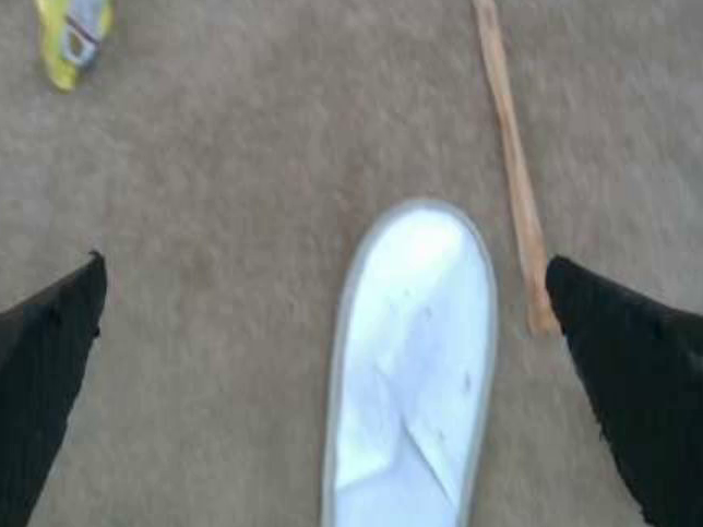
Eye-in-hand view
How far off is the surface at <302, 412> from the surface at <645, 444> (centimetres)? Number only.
26.7
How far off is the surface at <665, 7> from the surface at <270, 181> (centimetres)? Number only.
41.7
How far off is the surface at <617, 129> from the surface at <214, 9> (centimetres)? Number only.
35.9
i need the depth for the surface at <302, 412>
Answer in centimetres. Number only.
34.7
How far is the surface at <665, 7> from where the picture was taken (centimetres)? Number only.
54.7
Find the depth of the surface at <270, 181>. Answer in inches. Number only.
15.7
